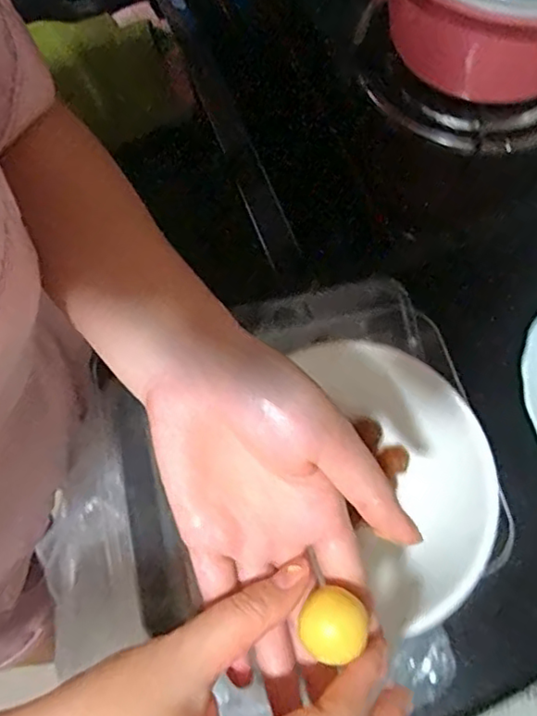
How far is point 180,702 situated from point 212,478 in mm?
80

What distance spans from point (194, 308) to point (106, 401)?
0.208 meters

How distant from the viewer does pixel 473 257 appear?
0.597 metres

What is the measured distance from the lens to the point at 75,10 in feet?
2.160

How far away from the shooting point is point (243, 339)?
26.7 cm

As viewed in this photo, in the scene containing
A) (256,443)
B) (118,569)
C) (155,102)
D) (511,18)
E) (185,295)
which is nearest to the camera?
(256,443)

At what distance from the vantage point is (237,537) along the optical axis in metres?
0.273

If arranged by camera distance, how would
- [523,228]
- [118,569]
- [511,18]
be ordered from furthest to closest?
1. [523,228]
2. [118,569]
3. [511,18]

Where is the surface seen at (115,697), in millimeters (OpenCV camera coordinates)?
(-55, 120, 232)

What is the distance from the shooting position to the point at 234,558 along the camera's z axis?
0.898ft

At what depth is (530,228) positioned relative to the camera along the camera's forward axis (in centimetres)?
55.6

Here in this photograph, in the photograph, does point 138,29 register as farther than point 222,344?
Yes

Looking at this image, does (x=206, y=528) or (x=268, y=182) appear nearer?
(x=206, y=528)

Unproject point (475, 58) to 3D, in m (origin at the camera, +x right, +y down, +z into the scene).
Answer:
(0.139, -0.201, 0.387)

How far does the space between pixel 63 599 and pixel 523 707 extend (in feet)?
1.007

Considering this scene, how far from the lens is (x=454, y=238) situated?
0.594 meters

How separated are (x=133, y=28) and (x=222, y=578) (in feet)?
1.871

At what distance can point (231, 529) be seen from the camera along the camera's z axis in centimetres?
27.2

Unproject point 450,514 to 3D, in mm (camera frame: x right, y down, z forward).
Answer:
(121, 102, 414)

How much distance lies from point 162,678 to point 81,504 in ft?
0.736

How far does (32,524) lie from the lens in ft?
1.383

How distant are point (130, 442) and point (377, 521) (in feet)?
0.804

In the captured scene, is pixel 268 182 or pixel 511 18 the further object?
pixel 268 182
